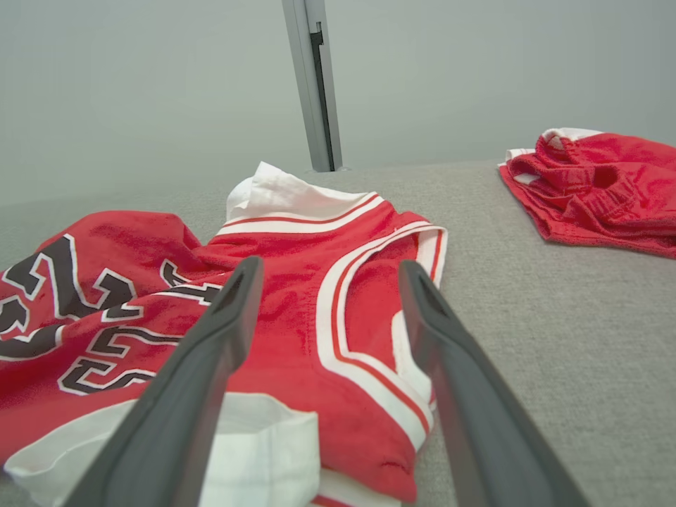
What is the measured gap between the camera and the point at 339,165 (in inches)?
27.25

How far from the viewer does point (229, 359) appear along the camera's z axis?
7.9 cm

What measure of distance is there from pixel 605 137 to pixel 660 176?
0.063m

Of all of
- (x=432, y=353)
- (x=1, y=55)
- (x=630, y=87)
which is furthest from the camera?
(x=1, y=55)

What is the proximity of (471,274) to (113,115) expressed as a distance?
76.0 cm

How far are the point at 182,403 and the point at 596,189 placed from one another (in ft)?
1.000

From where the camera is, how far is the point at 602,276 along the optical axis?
211mm

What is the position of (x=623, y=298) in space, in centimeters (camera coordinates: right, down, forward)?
(16.6, 2.6, 19.6)

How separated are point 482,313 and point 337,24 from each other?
1.778 ft

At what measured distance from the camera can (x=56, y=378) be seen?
0.188m

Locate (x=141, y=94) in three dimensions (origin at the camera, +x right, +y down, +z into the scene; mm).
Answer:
(-377, -305, 641)

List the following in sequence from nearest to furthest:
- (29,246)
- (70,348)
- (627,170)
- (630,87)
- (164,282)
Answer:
(70,348) < (164,282) < (627,170) < (29,246) < (630,87)

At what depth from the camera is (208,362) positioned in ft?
0.232

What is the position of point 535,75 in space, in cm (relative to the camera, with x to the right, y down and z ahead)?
(32.7, -29.5, 55.7)

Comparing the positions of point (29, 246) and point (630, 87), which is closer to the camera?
point (29, 246)

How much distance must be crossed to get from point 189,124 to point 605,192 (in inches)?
26.75

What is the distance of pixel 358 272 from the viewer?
0.711 feet

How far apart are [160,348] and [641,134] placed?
0.795 metres

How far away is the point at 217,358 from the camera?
7.3cm

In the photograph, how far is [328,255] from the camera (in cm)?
23.5

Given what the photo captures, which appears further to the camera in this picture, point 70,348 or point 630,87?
point 630,87

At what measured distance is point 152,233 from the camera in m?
0.209

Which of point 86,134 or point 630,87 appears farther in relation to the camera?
point 86,134
